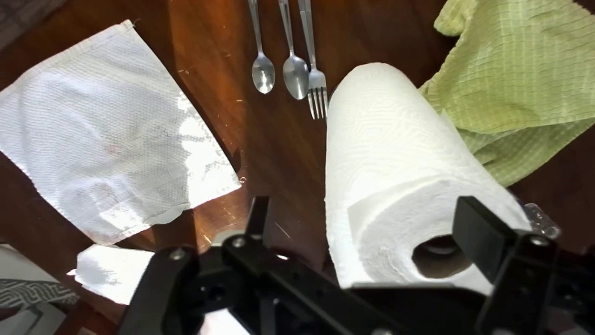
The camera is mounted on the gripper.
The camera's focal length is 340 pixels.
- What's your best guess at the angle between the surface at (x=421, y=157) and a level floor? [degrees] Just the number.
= 88
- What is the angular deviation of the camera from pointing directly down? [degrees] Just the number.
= 30
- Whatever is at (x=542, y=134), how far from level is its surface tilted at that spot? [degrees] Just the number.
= 1
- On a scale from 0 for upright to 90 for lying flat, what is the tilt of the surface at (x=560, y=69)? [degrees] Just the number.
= 69
